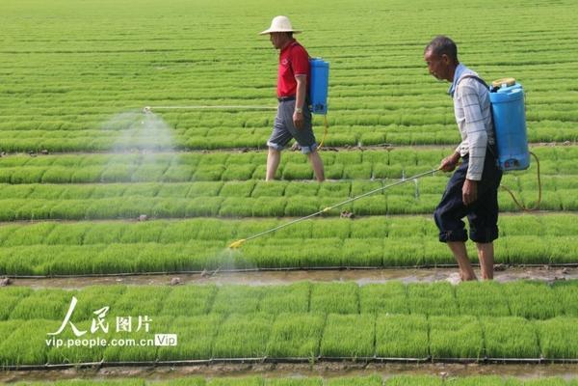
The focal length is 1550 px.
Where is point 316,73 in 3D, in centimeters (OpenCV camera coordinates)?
(32, -141, 1830)

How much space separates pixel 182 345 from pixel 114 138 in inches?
573

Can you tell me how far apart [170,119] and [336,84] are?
7.69m

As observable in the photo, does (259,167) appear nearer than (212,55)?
Yes

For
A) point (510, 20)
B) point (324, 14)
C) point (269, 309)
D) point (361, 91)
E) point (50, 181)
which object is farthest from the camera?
point (324, 14)

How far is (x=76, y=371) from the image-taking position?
11.3m

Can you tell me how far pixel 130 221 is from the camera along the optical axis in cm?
1798

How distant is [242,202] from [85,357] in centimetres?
707

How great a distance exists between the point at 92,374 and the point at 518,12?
53230mm

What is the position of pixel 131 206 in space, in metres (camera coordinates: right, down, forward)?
(-1.87, 0.17, 18.37)

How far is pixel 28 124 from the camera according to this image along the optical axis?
1140 inches

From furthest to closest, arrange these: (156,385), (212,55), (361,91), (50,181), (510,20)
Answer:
1. (510,20)
2. (212,55)
3. (361,91)
4. (50,181)
5. (156,385)

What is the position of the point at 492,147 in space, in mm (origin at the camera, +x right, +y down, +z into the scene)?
(1606, -361, 12215)

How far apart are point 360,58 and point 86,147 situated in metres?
19.2

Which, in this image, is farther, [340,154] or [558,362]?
[340,154]

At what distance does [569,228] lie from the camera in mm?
15731

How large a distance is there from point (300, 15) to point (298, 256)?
55193 millimetres

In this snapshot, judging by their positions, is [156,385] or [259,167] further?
[259,167]

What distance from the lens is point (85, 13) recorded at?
262ft

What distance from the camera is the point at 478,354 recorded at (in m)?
11.0

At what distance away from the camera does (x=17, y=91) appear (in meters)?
37.2

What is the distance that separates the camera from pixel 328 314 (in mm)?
12215

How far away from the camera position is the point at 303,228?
16451 mm
